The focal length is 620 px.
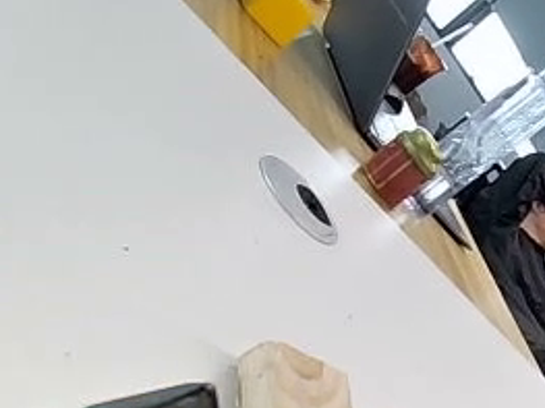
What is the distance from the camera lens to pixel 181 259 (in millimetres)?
235

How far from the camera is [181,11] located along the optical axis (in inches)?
16.18

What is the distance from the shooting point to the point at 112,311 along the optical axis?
0.190 meters

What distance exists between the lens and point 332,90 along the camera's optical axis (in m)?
0.774

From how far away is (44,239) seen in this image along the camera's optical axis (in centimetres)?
19.1

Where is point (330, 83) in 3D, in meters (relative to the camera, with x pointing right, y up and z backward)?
(0.071, 0.138, -0.786)

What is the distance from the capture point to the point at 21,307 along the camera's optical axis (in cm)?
16.7

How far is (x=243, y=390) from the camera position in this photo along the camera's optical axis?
0.626 feet

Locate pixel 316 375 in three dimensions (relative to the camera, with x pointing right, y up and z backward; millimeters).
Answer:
(13, -56, -204)

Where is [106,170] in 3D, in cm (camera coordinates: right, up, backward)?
(-5.4, 0.9, -24.1)

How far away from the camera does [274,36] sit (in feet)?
2.211

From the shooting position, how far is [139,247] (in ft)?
0.727
